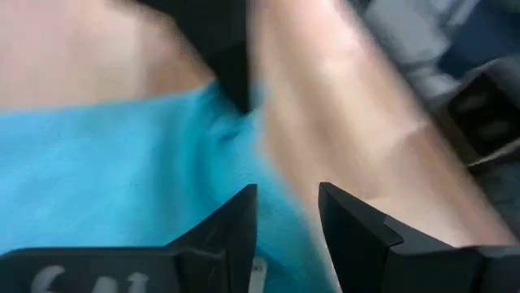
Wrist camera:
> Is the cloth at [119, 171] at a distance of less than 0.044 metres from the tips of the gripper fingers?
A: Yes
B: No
B
